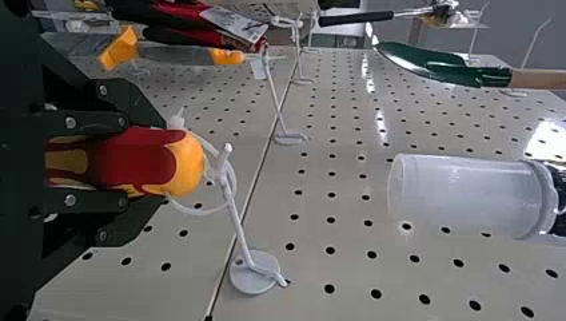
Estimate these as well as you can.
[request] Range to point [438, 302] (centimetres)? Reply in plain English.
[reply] The distance between the lens and point [438, 302] is 17.2 cm.
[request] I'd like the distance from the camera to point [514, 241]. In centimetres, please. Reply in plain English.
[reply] The z-distance from the camera to point [514, 241] is 20.8 cm.
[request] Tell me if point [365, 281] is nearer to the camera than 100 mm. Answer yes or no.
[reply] no
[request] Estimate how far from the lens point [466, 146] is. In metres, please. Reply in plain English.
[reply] Relative to the camera, point [466, 146] sits at a depth of 0.309 m.
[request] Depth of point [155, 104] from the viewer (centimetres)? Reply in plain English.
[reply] Point [155, 104] lies at roughly 39.2 cm from the camera.
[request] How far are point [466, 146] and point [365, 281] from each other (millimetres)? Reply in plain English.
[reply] As the crow flies, point [466, 146] to point [365, 281] is 211 mm.
